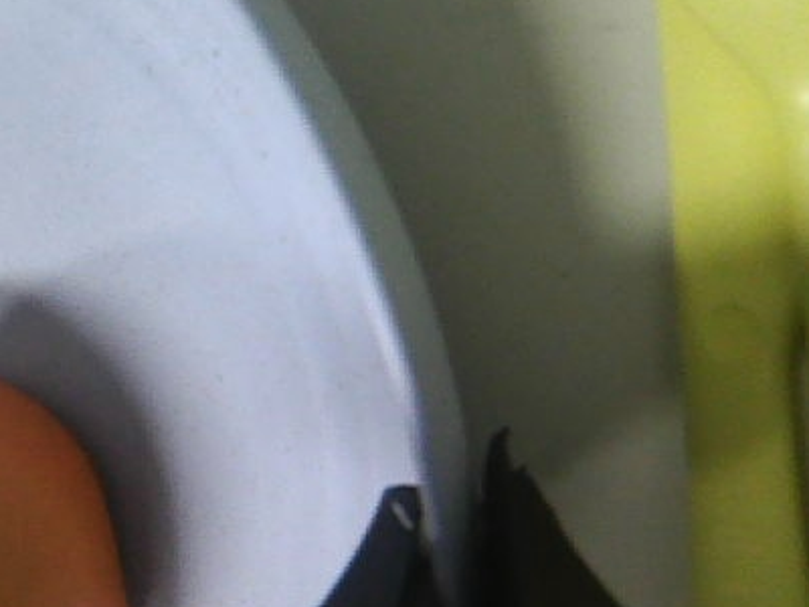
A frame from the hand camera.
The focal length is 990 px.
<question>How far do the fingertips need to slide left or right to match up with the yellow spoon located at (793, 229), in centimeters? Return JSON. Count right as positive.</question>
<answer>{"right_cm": 3.3}</answer>
